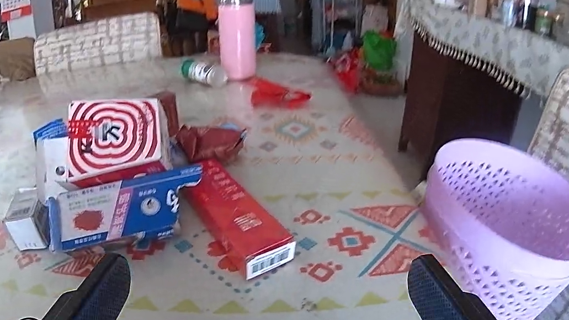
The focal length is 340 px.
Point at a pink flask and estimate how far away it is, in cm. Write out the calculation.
Pixel: (237, 33)
Edges: (218, 31), (255, 30)
Size in pixels = √((255 − 218)² + (31 − 30)²) = 37 px
Real size ≈ 6.7 cm
Depth = focal length × real size ÷ size in pixels = 340 × 6.7 ÷ 37 = 61.6 cm
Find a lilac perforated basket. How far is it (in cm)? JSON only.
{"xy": [509, 218], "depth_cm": 36.7}
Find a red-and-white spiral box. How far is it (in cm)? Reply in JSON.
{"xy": [115, 136], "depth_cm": 23.7}
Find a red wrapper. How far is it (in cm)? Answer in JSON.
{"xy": [276, 95], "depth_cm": 51.9}
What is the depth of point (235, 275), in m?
0.232
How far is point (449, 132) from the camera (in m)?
1.501
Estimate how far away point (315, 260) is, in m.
0.243
